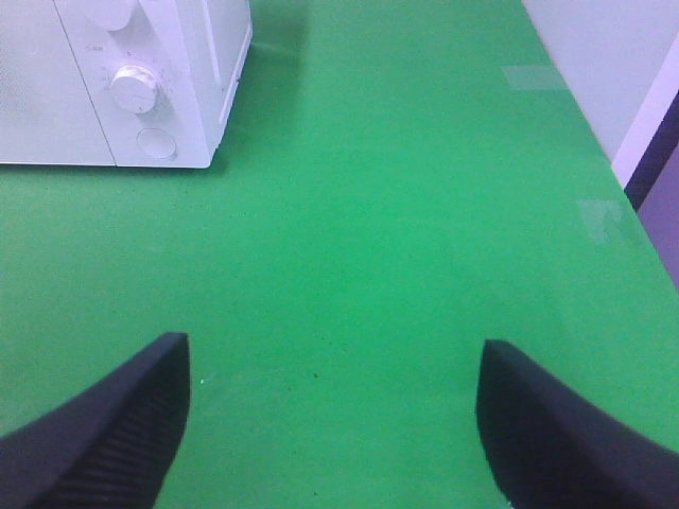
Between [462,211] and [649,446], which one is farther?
[462,211]

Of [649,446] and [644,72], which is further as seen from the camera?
[644,72]

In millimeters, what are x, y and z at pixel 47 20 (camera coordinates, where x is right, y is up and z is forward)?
(-227, 167, 416)

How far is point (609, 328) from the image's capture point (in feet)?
1.413

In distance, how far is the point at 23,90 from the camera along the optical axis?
462 mm

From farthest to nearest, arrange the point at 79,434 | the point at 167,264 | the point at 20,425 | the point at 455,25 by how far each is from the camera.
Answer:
the point at 455,25
the point at 167,264
the point at 20,425
the point at 79,434

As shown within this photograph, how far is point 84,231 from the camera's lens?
0.490 metres

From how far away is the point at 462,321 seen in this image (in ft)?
1.418

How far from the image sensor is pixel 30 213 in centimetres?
50.4

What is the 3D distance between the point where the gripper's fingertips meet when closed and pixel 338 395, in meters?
0.282

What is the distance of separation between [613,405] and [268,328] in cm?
26.2

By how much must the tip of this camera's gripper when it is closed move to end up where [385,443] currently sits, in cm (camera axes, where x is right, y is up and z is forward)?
(3.1, -11.2, 24.6)

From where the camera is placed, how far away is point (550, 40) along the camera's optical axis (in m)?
0.714

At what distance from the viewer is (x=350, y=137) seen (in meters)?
0.589

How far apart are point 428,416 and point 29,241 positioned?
1.239 feet

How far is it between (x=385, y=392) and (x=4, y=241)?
364 mm

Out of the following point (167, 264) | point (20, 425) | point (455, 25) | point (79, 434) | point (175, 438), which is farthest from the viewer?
point (455, 25)

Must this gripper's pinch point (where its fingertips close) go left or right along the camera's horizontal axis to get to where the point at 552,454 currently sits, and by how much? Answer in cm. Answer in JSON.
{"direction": "right", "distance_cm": 3.5}

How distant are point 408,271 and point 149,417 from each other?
38.4 centimetres

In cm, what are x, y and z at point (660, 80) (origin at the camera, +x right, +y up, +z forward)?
(30.0, 14.6, 50.1)

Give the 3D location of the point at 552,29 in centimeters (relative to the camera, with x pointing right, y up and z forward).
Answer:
(28.0, 27.3, 70.7)

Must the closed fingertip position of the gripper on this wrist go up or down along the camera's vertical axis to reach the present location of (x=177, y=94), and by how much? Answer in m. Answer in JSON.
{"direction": "up", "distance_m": 0.153}

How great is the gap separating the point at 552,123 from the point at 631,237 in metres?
0.174

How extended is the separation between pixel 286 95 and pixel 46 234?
30.5 cm

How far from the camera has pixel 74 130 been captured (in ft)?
1.615

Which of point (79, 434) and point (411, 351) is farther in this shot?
point (411, 351)

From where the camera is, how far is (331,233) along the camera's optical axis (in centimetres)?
49.3
